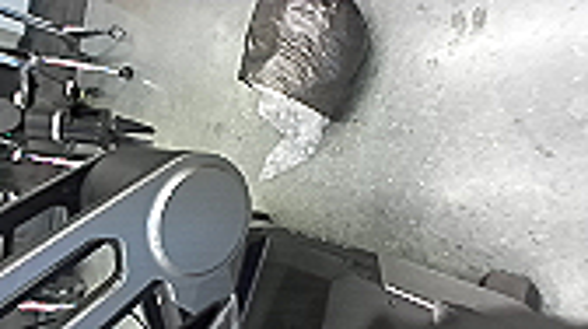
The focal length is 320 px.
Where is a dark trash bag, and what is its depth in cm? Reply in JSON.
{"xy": [306, 54], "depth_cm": 67.1}
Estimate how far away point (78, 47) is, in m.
2.144
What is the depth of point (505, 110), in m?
0.580
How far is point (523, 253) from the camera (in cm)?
53.6
